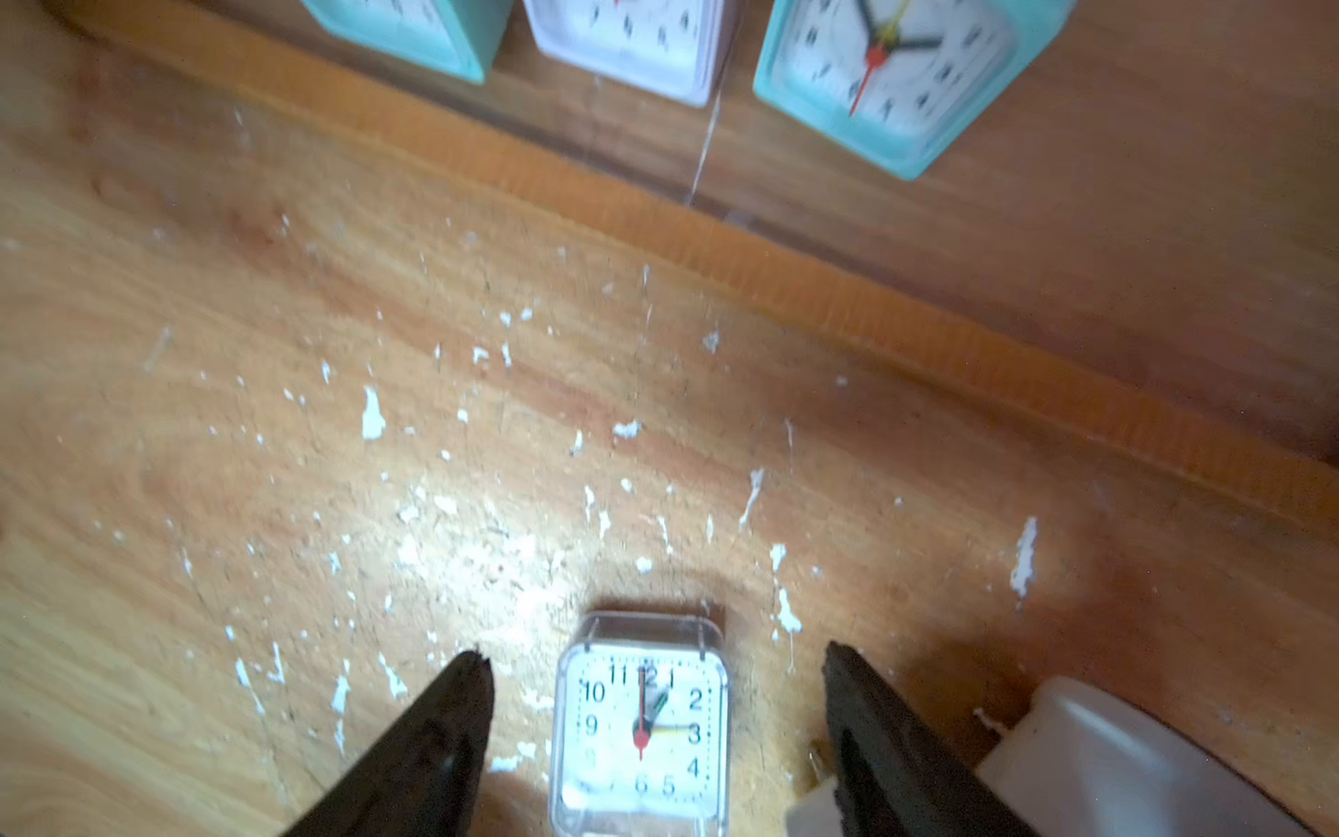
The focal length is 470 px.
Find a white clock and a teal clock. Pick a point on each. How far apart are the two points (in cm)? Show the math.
White clock: at (644, 681), depth ≈ 16.2 cm
Teal clock: at (886, 74), depth ≈ 13.1 cm
Difference in the image plane ≈ 18.8 cm
Depth difference = 16.2 - 13.1 = 3.1 cm
Straight-line distance = √(difference in the image plane² + depth difference²) = √(18.8² + 3.1²) = 19.1 cm
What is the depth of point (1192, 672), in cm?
17.5
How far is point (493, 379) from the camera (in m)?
0.18
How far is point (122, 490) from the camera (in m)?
0.19
